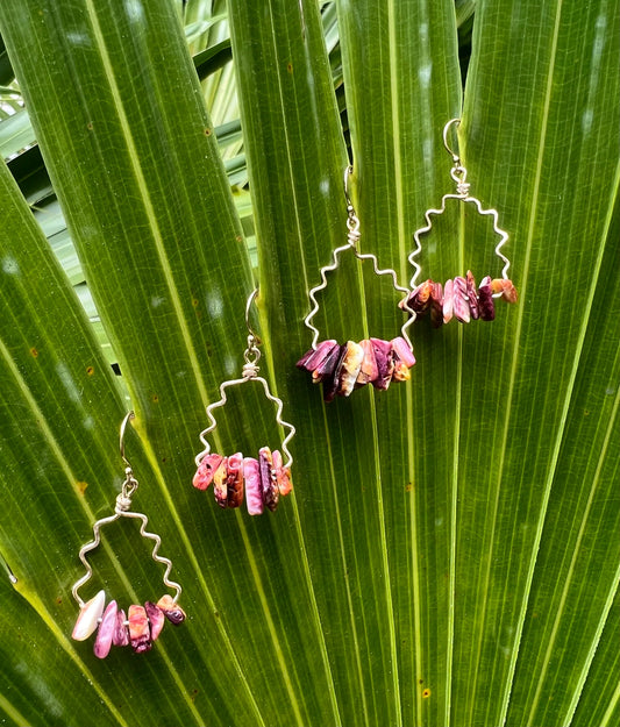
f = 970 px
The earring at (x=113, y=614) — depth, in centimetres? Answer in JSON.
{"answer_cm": 22}
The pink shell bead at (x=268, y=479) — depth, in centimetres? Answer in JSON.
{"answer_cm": 23}
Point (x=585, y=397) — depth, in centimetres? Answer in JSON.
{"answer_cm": 26}
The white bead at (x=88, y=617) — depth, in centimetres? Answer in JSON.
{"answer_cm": 21}
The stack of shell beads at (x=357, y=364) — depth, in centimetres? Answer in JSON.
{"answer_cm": 23}
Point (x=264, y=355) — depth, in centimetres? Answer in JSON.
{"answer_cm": 23}
